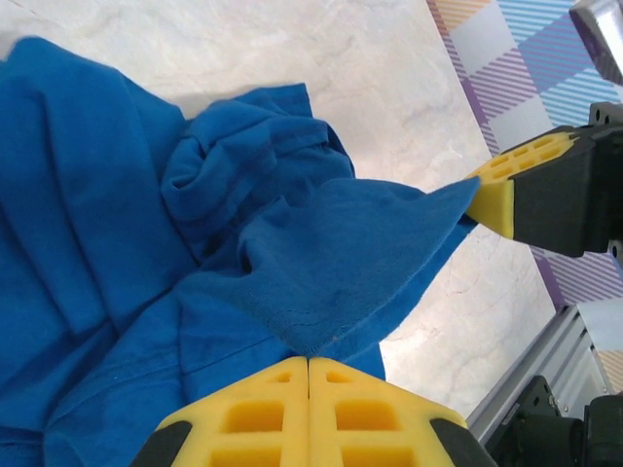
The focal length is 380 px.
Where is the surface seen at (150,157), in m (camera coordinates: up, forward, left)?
(0.043, 0.212, 0.087)

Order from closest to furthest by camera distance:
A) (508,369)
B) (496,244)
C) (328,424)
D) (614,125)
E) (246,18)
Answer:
(328,424) < (614,125) < (246,18) < (508,369) < (496,244)

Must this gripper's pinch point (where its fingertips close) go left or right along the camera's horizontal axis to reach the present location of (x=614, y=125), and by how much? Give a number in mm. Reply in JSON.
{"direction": "right", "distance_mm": 156}

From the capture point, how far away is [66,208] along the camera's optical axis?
0.642ft

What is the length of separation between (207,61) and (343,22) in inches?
8.73

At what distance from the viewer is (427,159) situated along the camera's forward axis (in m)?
0.497

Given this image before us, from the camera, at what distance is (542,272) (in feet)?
2.201

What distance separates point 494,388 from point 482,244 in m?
0.183

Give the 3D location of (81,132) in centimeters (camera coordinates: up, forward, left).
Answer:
(5.3, 19.6, 11.6)

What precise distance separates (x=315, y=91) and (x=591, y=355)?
621 millimetres

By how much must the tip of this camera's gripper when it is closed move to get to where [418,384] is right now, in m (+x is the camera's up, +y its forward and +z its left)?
(-0.111, 0.278, -0.109)

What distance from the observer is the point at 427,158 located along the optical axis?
1.633 ft

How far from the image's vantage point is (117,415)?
0.614 ft

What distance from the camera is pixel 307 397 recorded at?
71 millimetres

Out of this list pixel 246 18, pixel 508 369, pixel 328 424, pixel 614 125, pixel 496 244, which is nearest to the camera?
pixel 328 424

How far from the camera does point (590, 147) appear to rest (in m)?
0.176

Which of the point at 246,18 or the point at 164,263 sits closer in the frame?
the point at 164,263

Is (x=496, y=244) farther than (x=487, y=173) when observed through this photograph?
Yes

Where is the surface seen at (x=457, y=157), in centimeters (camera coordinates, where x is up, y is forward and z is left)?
(11.1, 54.6, -21.6)

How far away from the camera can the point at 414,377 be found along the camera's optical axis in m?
0.371

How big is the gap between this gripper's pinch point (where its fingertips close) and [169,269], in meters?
0.142

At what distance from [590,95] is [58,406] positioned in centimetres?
72.6

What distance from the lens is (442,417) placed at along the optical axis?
0.063 meters

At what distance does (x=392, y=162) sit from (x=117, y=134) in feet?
1.045

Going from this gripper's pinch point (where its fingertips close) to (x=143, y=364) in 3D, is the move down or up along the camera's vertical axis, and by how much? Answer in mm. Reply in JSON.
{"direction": "down", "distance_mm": 33}

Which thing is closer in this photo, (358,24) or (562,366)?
(358,24)

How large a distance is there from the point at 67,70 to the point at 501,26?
668mm
